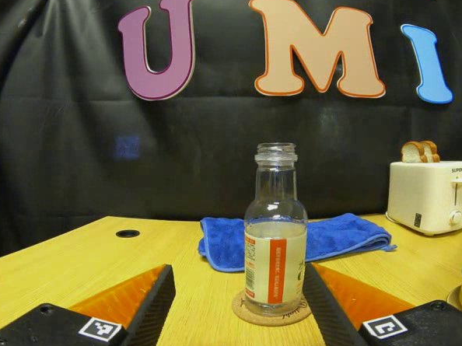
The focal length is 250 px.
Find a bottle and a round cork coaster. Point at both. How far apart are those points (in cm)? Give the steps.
Bottle: at (278, 213), depth ≈ 19.8 cm
Round cork coaster: at (264, 320), depth ≈ 18.8 cm
Offset in the image plane ≈ 12.1 cm
Depth offset = 19.8 - 18.8 = 1.0 cm
Straight-line distance = sqrt(offset in the image plane^2 + depth offset^2) = sqrt(12.1^2 + 1.0^2) = 12.1 cm
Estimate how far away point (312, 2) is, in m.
0.497
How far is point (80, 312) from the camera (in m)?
0.075
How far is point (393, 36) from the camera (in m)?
0.500
